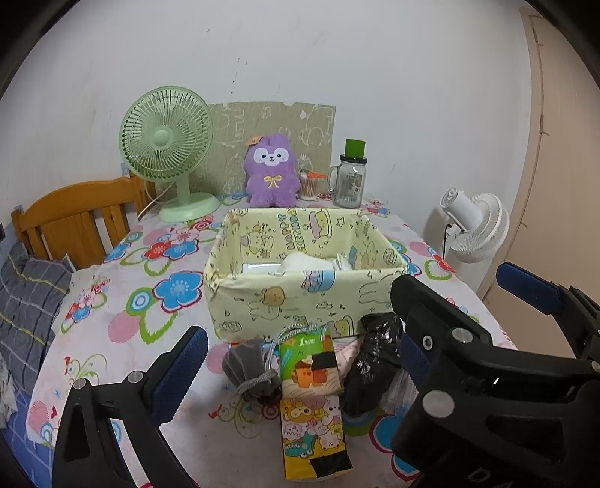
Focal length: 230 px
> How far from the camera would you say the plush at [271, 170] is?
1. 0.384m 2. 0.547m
2. 0.547m
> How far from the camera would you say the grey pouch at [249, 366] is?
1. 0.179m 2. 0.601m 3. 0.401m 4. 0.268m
1. 0.179m
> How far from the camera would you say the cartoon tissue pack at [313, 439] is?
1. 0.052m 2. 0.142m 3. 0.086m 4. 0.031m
2. 0.142m
